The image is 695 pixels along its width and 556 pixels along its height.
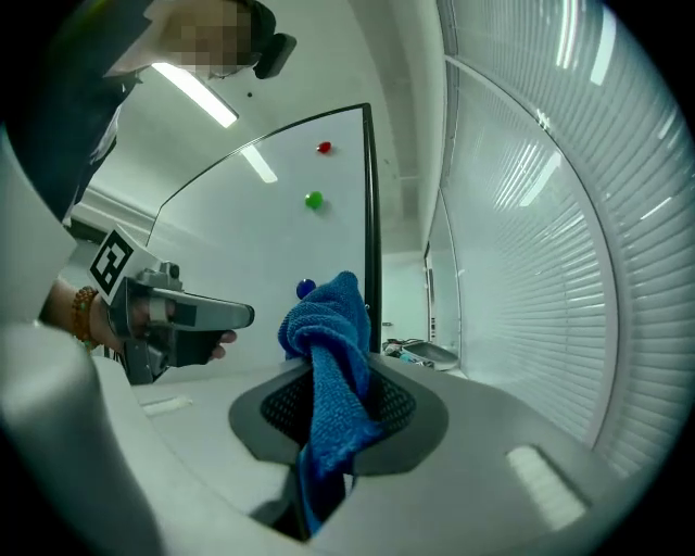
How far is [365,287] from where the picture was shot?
0.198m

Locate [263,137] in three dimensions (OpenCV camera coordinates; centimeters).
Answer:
(-24.1, -39.9, 37.0)

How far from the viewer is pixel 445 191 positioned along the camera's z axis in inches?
50.60

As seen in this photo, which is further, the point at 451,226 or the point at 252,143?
the point at 451,226

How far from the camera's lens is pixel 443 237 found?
1604 mm

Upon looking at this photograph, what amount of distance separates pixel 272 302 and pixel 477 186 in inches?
45.08

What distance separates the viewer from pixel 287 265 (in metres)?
0.235

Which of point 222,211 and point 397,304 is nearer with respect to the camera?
point 222,211

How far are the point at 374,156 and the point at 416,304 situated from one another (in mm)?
3266

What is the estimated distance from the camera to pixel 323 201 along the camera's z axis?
0.251 metres

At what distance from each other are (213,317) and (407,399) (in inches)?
6.26

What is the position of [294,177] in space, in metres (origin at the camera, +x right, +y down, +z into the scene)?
(-0.097, -0.184, 0.282)

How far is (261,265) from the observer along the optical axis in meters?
0.248

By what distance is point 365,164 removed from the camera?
245mm

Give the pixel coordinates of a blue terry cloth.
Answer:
(323, 349)

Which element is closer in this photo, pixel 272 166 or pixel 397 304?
pixel 272 166

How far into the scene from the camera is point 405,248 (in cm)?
334.0

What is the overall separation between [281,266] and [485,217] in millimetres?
1037
